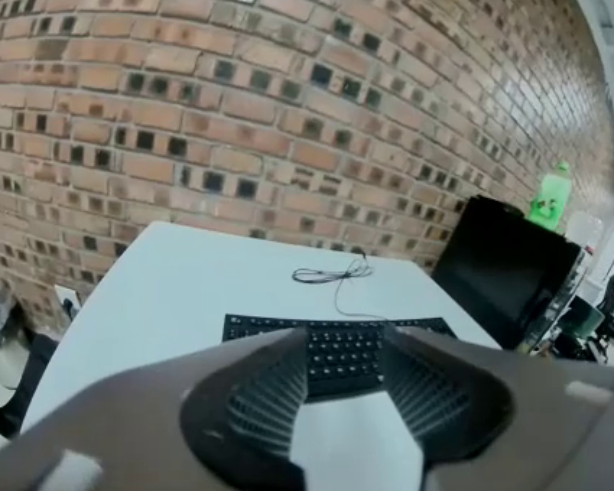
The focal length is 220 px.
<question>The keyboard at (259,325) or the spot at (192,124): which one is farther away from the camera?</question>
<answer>The spot at (192,124)</answer>
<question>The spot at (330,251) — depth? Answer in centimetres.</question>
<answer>61.4cm</answer>
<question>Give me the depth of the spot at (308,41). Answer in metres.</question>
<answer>0.348m</answer>
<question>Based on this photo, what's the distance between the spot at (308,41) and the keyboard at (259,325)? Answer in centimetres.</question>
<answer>54.5cm</answer>
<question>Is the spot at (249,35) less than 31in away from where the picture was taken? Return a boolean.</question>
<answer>True</answer>
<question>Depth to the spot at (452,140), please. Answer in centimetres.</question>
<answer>51.6cm</answer>
